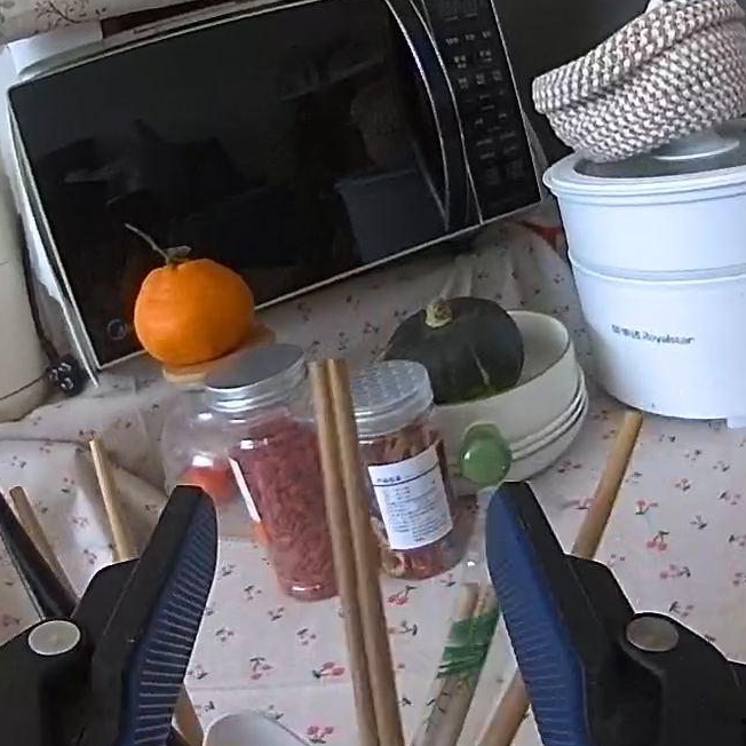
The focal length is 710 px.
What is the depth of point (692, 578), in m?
0.33
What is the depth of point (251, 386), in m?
0.36
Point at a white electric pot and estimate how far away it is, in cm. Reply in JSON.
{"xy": [722, 274], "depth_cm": 39.1}
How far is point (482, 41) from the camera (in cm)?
61.7
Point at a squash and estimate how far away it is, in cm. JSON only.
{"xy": [193, 309], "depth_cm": 45.1}
